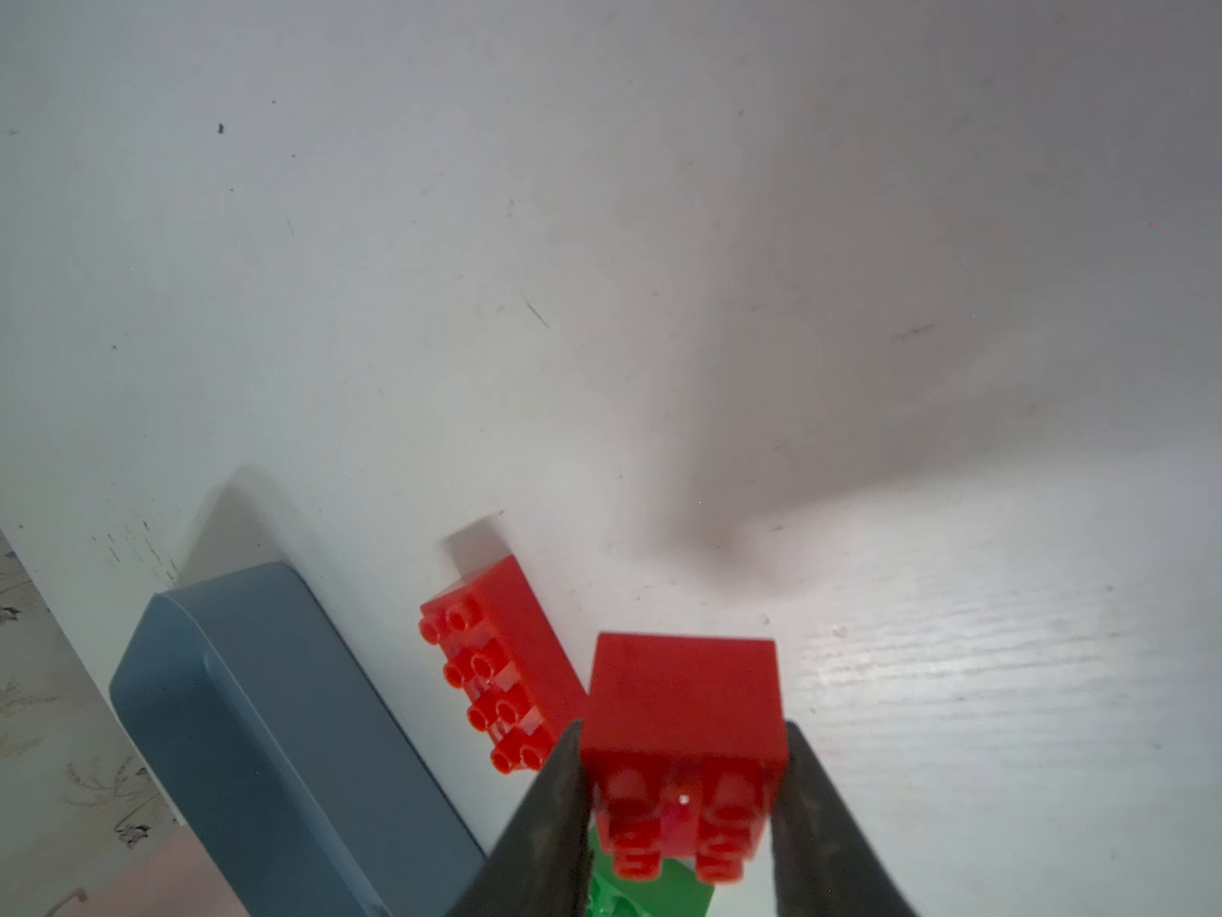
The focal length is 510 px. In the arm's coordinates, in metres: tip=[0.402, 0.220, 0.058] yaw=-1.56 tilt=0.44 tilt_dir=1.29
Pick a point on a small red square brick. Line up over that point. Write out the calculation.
Small red square brick: pixel (683, 704)
Going straight down, the gripper lands at: (677, 748)
Error right in the image ~ 0.004 m
Error up in the image ~ 0.018 m
Image right, in the arm's axes = (cos(yaw), sin(yaw)) = (cos(-1.56), sin(-1.56)) = (0.011, -1.000)
Image up, in the arm's axes = (-sin(yaw), cos(yaw)) = (1.000, 0.011)
Move = error right * image right + error up * image up = 0.004 * (0.011, -1.000) + 0.018 * (1.000, 0.011) = (0.018, -0.004) m
Goal = tip + move = (0.402, 0.220) + (0.018, -0.004) = (0.420, 0.216) m
Length of the move = sqrt(0.018**2 + (-0.004)**2) = 0.018 m
Lined up to begin with (within 0.02 m)? 0.018 < 0.02, so yes
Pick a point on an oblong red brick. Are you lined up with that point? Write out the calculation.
Oblong red brick: pixel (495, 673)
Going straight down, the gripper lands at: (677, 748)
Error right in the image ~ -0.078 m
Error up in the image ~ -0.036 m (measured in the arm's xy plane; from this camera angle, the point appears above the landing spot)
Image right, in the arm's axes = (cos(yaw), sin(yaw)) = (cos(-1.56), sin(-1.56)) = (0.011, -1.000)
Image up, in the arm's axes = (-sin(yaw), cos(yaw)) = (1.000, 0.011)
Move = error right * image right + error up * image up = -0.078 * (0.011, -1.000) + (-0.036) * (1.000, 0.011) = (-0.037, 0.078) m
Goal = tip + move = (0.402, 0.220) + (-0.037, 0.078) = (0.365, 0.298) m
Length of the move = sqrt((-0.037)**2 + 0.078**2) = 0.086 m
Lined up (within 0.02 m)? 0.086 >= 0.02, so no
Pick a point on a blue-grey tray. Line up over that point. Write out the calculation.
Blue-grey tray: pixel (269, 715)
Going straight down, the gripper lands at: (677, 748)
Error right in the image ~ -0.187 m
Error up in the image ~ -0.082 m (measured in the arm's xy plane; from this camera angle, the point appears above the landing spot)
Image right, in the arm's axes = (cos(yaw), sin(yaw)) = (cos(-1.56), sin(-1.56)) = (0.011, -1.000)
Image up, in the arm's axes = (-sin(yaw), cos(yaw)) = (1.000, 0.011)
Move = error right * image right + error up * image up = -0.187 * (0.011, -1.000) + (-0.082) * (1.000, 0.011) = (-0.084, 0.186) m
Goal = tip + move = (0.402, 0.220) + (-0.084, 0.186) = (0.318, 0.406) m
Length of the move = sqrt((-0.084)**2 + 0.186**2) = 0.204 m
Lined up to begin with (within 0.02 m)? 0.204 >= 0.02, so no
